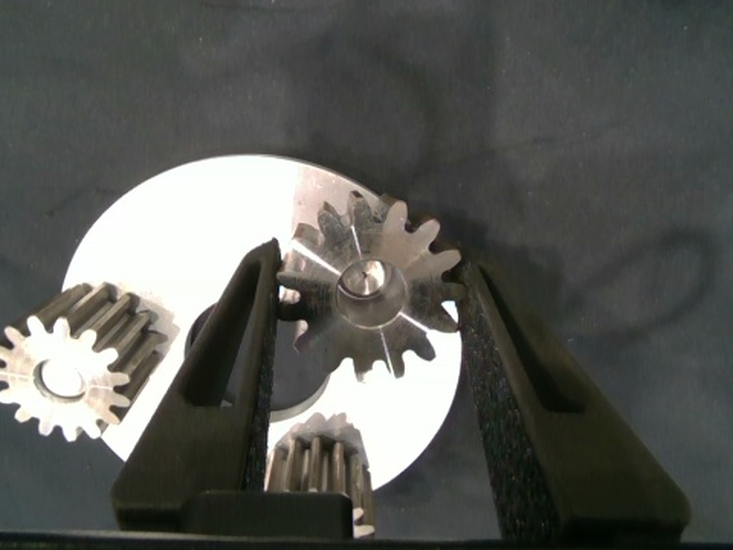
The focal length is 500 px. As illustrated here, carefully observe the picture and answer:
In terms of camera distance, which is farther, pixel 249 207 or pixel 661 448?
pixel 661 448

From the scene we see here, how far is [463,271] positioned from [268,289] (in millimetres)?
47

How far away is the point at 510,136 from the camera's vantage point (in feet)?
0.505

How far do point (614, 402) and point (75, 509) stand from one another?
219 mm

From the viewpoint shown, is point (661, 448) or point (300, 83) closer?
point (300, 83)

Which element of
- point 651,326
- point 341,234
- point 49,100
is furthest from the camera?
point 651,326

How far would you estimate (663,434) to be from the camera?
19.5 centimetres

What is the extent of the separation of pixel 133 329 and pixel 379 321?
0.080m

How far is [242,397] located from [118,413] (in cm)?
8.6

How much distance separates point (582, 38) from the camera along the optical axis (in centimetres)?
14.6

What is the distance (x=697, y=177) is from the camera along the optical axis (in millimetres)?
162

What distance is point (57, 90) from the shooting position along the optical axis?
0.141m

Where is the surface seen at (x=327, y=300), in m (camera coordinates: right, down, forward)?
(-0.009, 0.006, 0.111)

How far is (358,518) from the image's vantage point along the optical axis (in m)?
0.158

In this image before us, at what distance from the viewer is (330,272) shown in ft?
0.359

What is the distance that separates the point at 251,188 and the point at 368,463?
109 mm

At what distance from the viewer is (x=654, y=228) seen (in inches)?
6.56

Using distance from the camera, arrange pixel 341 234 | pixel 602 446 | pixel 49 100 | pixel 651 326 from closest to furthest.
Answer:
pixel 602 446 < pixel 341 234 < pixel 49 100 < pixel 651 326

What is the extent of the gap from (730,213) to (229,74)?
162 millimetres

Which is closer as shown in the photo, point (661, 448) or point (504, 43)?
point (504, 43)

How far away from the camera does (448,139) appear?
6.03 inches

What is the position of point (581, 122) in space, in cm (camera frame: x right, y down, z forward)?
(6.4, -4.6, 15.4)

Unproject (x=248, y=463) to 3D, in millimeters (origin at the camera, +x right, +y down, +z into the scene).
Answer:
(-17, 27, 69)
